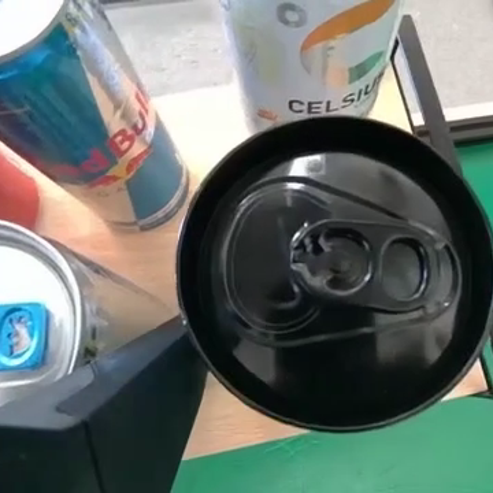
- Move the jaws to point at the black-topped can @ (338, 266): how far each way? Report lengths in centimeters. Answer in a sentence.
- Relative to where the gripper currently aims, the black-topped can @ (338, 266) lies 0 centimetres to the left and 2 centimetres up.
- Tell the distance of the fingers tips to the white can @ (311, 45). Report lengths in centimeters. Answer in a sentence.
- From the end effector fingertips to the white can @ (311, 45) it is 8 centimetres.
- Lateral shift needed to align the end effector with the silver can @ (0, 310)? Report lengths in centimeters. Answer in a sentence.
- Relative to the jaws, the side-to-side position of the silver can @ (0, 310) is 8 centimetres to the left.
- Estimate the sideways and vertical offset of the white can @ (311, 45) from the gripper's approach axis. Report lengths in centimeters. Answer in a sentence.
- Aligning the claw with the white can @ (311, 45) in gripper coordinates takes 1 centimetre to the left and 7 centimetres up.
